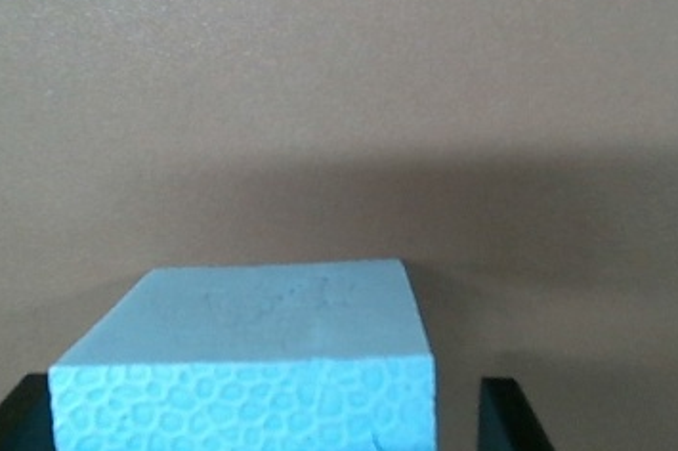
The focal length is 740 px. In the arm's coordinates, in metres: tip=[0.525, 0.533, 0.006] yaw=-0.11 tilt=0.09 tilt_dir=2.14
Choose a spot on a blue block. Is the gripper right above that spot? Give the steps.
Blue block: at (249, 432)
Where the gripper would land: (278, 396)
Error right in the picture ≈ 0.001 m
Error up in the picture ≈ 0.016 m (measured in the arm's xy plane; from this camera angle, the point appears below the landing spot)
Picture right, in the arm's axes = (cos(yaw), sin(yaw)) = (cos(-0.11), sin(-0.11)) = (0.994, -0.110)
Picture up, in the arm's axes = (-sin(yaw), cos(yaw)) = (0.110, 0.994)
Move = error right × picture right + error up × picture up = 0.001 × (0.994, -0.110) + 0.016 × (0.110, 0.994) = (0.003, 0.016) m
New position = tip + move = (0.525, 0.533) + (0.003, 0.016) = (0.528, 0.549) m
Length of the move = √(0.003² + 0.016²) = 0.016 m
Lined up (within 0.02 m)? 0.016 < 0.02, so yes
